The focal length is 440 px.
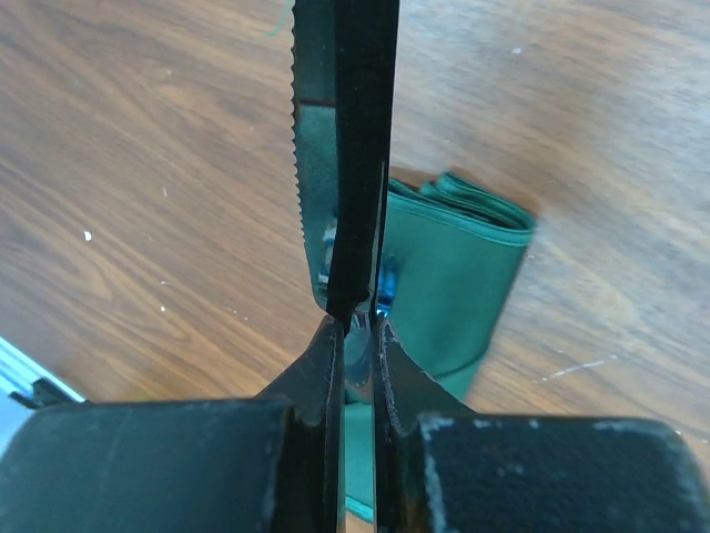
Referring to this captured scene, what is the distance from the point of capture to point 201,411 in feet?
0.11

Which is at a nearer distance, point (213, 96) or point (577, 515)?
point (577, 515)

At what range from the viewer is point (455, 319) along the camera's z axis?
233mm

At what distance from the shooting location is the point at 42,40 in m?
0.29

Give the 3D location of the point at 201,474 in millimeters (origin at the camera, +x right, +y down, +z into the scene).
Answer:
(-11, 14, 31)

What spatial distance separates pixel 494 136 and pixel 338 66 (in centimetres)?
14.3

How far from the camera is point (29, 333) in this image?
1.534ft

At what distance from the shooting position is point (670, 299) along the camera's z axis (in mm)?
200

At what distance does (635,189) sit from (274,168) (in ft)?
0.61

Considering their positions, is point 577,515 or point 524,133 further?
point 524,133

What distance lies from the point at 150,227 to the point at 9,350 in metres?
0.33

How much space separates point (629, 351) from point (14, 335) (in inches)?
23.22

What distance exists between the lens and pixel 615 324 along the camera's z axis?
8.45 inches

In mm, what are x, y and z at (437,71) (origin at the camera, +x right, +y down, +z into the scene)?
(34, -94, 202)

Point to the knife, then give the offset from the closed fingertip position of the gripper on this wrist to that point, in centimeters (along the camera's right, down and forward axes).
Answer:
(355, 146), offset (0.0, -4.4, -5.8)

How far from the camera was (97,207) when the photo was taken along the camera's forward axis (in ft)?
1.11

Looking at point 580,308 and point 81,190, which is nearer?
point 580,308

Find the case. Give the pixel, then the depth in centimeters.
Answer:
[455, 279], 22.2 centimeters

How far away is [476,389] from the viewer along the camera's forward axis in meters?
0.26
